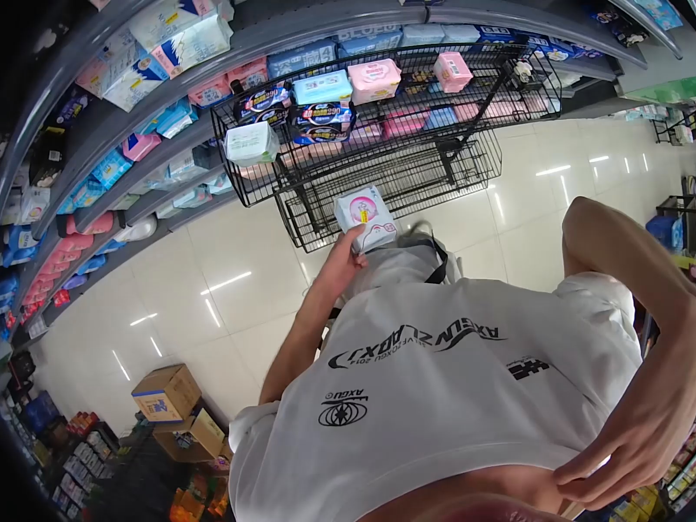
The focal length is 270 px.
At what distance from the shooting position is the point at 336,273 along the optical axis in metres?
0.463

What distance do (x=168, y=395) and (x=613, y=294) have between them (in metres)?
2.024

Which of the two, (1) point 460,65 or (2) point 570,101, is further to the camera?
(2) point 570,101

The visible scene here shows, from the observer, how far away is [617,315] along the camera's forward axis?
6.47 inches

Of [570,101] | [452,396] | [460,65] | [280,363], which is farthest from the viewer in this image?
[570,101]

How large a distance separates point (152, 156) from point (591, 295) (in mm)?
966

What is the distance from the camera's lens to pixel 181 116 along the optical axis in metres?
0.478

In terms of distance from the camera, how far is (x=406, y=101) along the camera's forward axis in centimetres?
109.5

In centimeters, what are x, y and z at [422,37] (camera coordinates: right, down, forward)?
(15.7, -54.8, 46.6)

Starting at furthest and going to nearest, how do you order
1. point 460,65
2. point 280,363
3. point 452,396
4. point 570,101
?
point 570,101, point 460,65, point 280,363, point 452,396

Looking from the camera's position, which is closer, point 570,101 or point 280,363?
point 280,363

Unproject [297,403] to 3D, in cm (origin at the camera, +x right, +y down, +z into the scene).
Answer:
(-6.1, 15.9, 27.0)

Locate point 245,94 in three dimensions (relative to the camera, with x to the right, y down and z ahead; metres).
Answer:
(-0.234, -0.356, 0.470)

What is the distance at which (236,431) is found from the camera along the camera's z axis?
289 millimetres

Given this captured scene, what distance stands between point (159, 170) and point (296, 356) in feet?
2.717

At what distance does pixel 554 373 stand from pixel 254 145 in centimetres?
59.6

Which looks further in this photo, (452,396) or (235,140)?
(235,140)

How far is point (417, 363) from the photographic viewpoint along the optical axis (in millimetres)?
249

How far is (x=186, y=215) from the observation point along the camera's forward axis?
129.6 centimetres

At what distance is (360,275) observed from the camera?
545mm

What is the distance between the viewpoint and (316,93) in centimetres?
46.6

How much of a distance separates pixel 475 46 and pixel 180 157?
0.980 metres

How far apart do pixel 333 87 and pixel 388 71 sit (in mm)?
122
